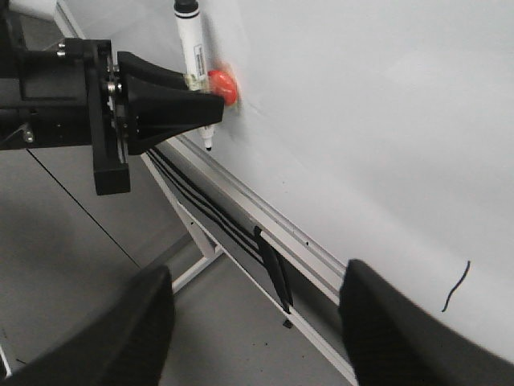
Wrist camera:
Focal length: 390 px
Query: Is the whiteboard seen at (370, 126) inside 0.054 m of the manipulator's finger tips?
Result: No.
Query: what correction lines the end effector up with the white marker seen at (186, 14)? horizontal and vertical
No need to be exact. Tell me briefly.
Result: Adjust 0.05 m to the left and 0.08 m up.
Query: Forward gap along the gripper's pointing direction between gripper tips and the white marker seen at (186, 14)? No need to be exact. Tell me briefly.
Result: That'd be 0.18 m.
